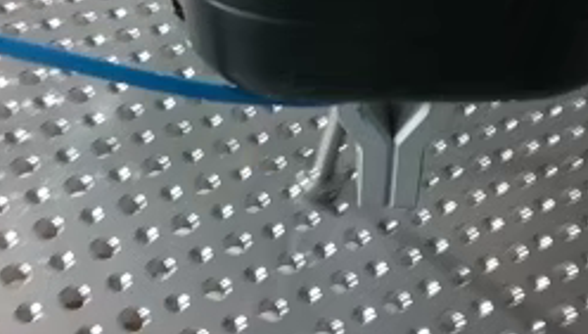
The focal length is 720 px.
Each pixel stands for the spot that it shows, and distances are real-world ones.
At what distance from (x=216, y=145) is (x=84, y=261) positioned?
0.069m

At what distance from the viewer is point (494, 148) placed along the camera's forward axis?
1.016ft

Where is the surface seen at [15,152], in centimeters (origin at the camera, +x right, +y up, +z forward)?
(-10.0, 0.5, 26.5)

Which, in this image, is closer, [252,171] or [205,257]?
[205,257]

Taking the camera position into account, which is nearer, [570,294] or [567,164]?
[570,294]

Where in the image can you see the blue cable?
[1,50]

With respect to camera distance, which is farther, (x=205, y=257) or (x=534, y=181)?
(x=534, y=181)

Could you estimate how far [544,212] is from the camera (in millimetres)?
292

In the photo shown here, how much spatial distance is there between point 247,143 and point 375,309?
0.084 meters

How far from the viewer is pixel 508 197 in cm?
29.3

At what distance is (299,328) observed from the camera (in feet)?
0.794

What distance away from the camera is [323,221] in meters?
0.270

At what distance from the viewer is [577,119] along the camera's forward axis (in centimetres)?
33.2

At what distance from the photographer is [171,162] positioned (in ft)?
0.903

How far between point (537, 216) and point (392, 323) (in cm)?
8.3

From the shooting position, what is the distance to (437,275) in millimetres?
263

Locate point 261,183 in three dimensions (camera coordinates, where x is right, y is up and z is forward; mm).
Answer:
(-12, -6, 276)

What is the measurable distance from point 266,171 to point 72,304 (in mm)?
86
